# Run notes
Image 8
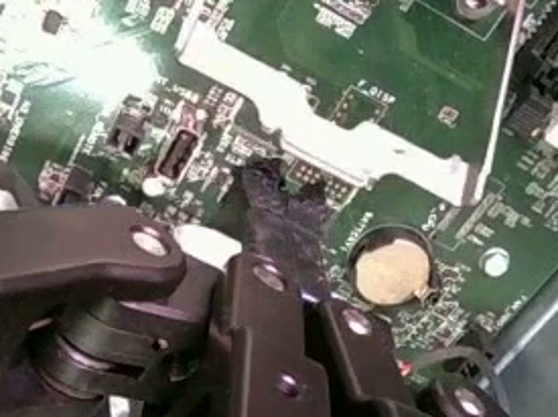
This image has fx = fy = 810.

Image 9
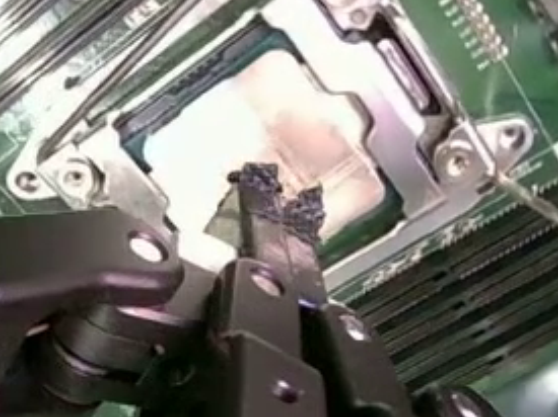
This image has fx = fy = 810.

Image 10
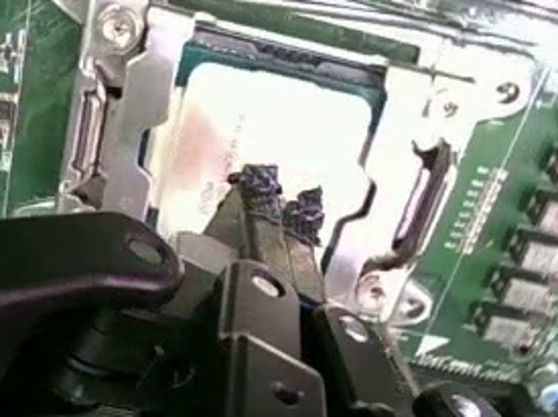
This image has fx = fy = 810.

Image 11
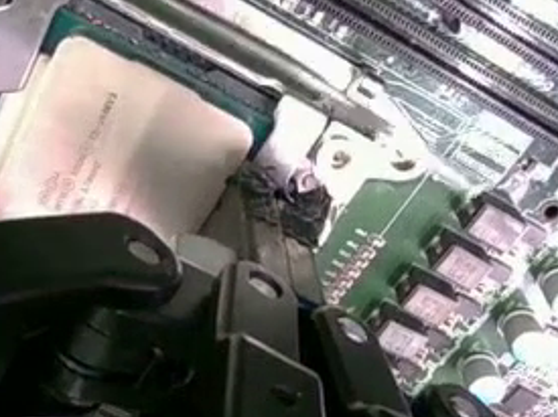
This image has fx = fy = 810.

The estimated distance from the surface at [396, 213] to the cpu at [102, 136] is 2.3 inches.
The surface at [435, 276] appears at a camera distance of 6.6 inches.
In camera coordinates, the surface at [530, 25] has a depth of 5.7 inches.
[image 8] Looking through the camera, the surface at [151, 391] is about 4.4 inches away.
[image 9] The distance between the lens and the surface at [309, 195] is 6.6 inches.
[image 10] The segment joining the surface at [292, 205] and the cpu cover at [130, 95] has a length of 1.6 inches.
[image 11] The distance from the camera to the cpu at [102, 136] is 5.7 inches.
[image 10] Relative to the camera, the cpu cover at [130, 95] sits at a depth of 6.6 inches.
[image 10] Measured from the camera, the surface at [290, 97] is 6.6 inches away.
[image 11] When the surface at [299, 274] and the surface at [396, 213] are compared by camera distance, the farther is the surface at [396, 213].
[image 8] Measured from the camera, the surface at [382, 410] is 4.0 inches away.
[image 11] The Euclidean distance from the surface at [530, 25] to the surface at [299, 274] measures 2.3 inches.
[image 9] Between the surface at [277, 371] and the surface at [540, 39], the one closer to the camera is the surface at [277, 371].
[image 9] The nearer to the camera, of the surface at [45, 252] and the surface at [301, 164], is the surface at [45, 252].
